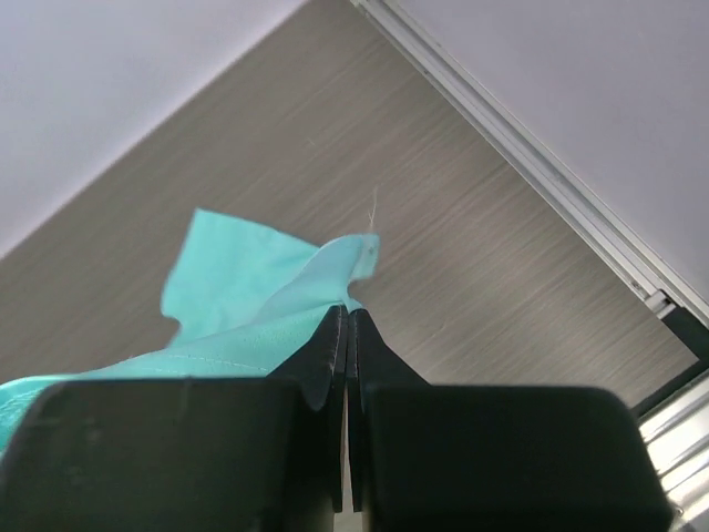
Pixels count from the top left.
What's the depth of the spot at pixel [239, 101] in this frame?
A) 132.7 cm B) 67.8 cm C) 34.7 cm D) 259.7 cm
B
does the spot at pixel [645, 128] exceed 20 cm in distance from the camera
A) Yes B) No
A
What's the distance to the spot at pixel [632, 407] from the camera position?
A) 88.2 cm B) 23.4 cm C) 171.3 cm D) 45.4 cm
D
